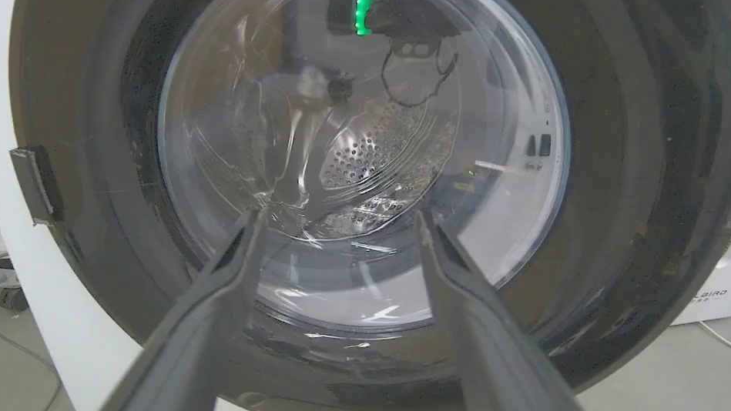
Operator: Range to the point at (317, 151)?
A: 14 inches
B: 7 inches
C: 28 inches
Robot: A
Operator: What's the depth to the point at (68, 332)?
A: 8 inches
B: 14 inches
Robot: B
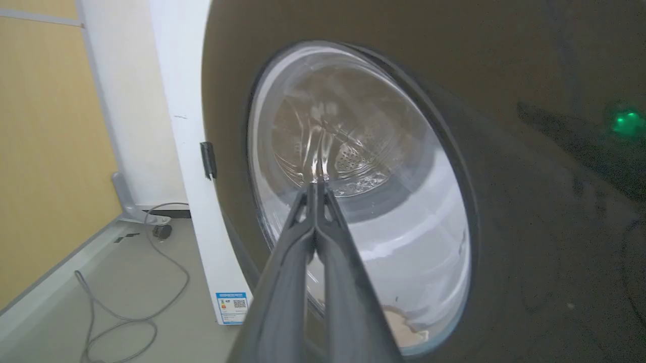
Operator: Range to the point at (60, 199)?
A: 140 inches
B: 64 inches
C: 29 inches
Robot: C
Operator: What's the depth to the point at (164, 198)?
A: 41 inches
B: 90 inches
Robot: A
